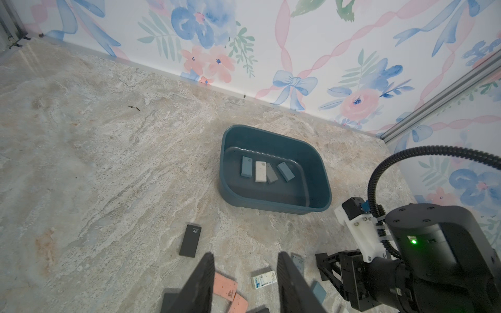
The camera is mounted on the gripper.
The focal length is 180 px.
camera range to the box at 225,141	34.4cm.
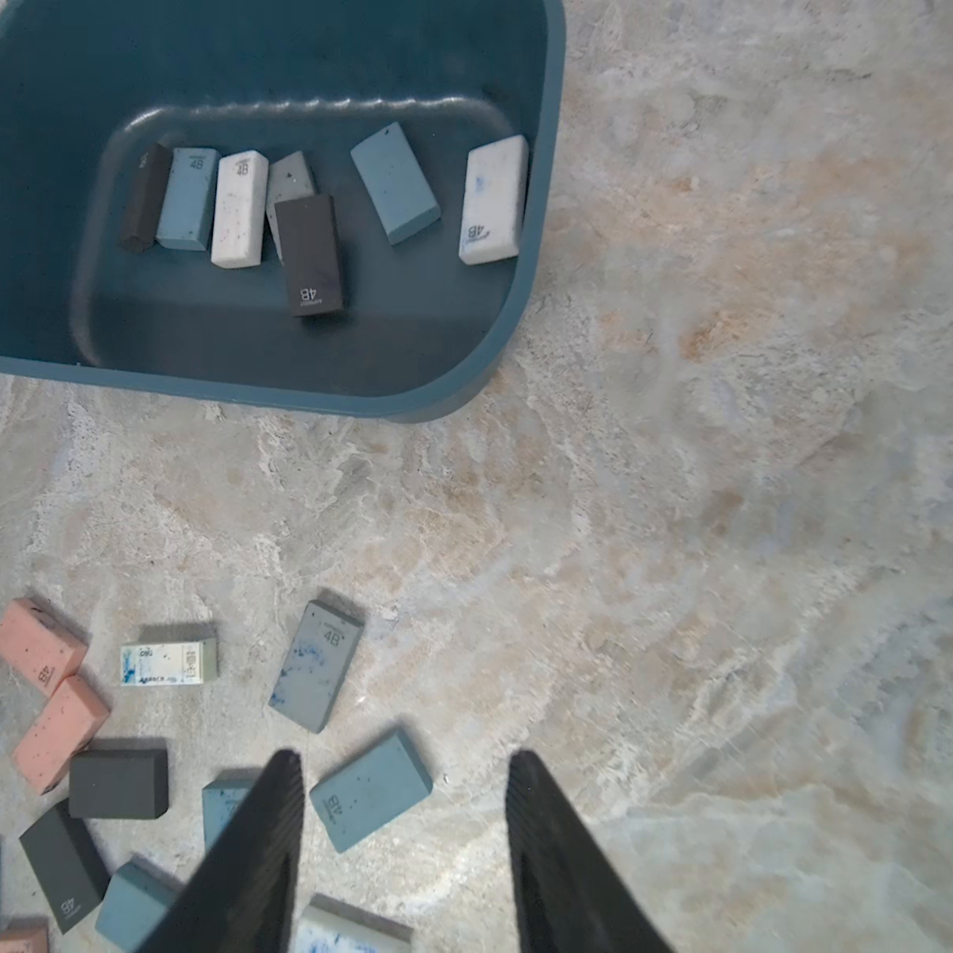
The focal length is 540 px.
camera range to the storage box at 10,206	24.3cm.
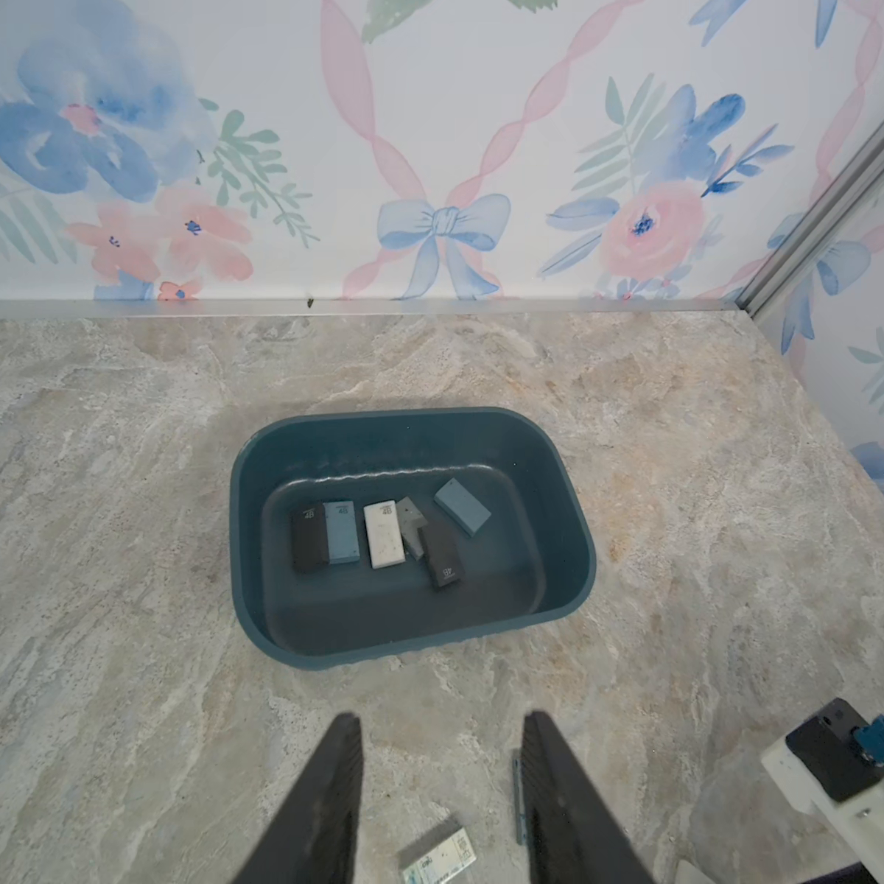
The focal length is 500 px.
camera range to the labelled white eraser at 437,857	28.8cm.
